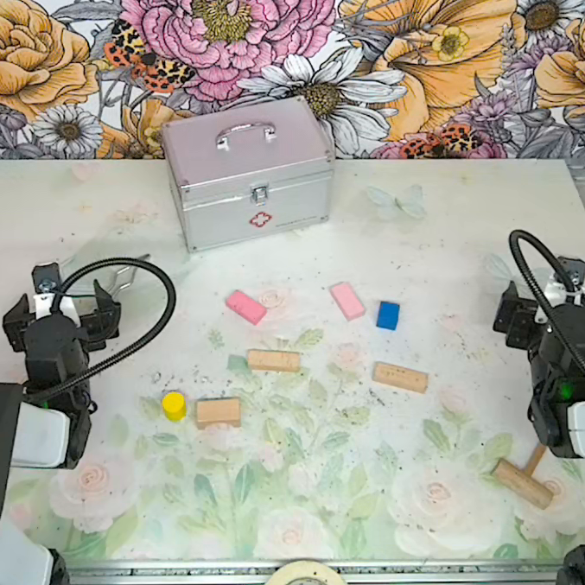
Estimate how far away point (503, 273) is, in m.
1.087
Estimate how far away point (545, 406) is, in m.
0.740
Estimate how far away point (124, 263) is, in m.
0.803
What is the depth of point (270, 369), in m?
0.967
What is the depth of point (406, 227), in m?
1.160
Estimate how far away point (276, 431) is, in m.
0.907
